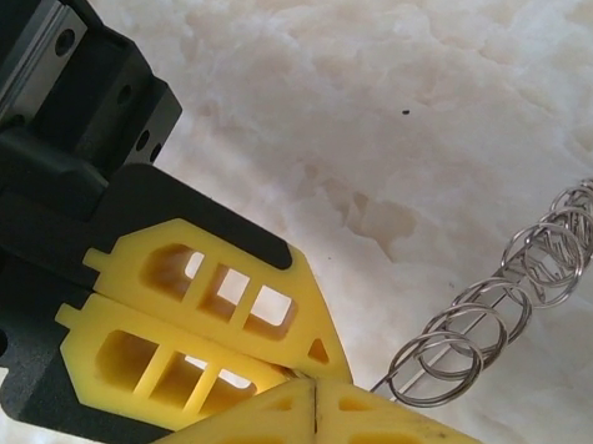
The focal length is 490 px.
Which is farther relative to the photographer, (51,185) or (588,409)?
(588,409)

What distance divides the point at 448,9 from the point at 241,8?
0.501ft

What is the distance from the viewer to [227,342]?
102mm

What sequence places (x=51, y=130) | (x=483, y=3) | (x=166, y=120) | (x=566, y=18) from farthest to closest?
(x=483, y=3)
(x=566, y=18)
(x=166, y=120)
(x=51, y=130)

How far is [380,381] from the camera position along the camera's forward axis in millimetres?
223

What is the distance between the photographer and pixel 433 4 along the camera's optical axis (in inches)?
11.98

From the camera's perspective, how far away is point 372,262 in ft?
0.825

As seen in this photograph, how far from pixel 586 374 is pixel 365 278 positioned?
106 millimetres

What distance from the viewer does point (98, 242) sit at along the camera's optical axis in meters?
0.093

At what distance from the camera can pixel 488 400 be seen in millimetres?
208

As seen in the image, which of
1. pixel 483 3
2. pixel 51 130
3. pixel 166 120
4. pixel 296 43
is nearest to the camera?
pixel 51 130

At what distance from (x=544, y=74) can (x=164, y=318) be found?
0.249 meters

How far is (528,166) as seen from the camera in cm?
24.3

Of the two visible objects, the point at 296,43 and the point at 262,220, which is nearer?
the point at 262,220

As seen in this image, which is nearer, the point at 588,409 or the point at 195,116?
the point at 588,409

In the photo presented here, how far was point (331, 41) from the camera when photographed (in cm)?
32.1

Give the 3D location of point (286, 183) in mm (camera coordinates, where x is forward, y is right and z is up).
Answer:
(288, -6, 22)

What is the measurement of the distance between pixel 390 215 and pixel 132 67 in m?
0.167

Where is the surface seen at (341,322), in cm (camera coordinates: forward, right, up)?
(24.5, 2.2, -5.0)

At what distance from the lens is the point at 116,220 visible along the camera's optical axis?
0.094m

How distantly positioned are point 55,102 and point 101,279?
4.6cm

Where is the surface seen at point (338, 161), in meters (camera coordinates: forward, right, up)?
(0.282, 0.025, 0.035)
